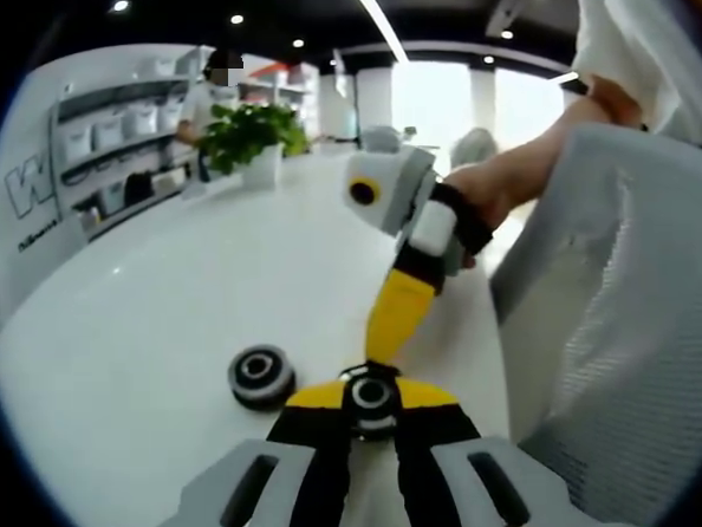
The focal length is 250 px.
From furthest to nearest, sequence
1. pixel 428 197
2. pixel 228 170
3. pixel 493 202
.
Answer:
pixel 228 170 > pixel 493 202 > pixel 428 197

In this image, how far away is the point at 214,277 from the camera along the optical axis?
0.898 ft

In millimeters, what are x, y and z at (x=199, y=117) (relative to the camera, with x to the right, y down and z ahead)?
(-929, -874, 1125)

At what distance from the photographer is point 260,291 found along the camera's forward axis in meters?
0.241

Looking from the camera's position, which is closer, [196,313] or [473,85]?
[196,313]

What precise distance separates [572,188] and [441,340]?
178mm

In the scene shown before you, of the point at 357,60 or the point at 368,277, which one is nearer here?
the point at 368,277

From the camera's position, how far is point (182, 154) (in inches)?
87.51

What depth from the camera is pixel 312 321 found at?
0.198 m

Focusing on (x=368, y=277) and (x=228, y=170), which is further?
(x=228, y=170)

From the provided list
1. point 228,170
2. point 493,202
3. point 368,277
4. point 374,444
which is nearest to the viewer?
point 374,444

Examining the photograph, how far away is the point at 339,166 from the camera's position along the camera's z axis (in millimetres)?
1001

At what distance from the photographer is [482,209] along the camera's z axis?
202 millimetres

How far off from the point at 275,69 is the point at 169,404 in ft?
15.082

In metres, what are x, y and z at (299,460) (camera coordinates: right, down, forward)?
(-0.014, 0.051, 0.050)

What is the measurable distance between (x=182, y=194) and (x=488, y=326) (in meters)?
1.110

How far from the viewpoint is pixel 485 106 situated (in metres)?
3.792

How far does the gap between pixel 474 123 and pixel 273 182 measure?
495.8 cm

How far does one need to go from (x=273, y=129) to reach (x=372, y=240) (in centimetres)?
54.4

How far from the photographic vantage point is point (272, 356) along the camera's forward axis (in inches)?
5.62

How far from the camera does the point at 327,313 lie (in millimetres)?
207

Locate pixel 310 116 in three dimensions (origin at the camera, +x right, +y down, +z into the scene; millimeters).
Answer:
(-802, -2770, 4130)
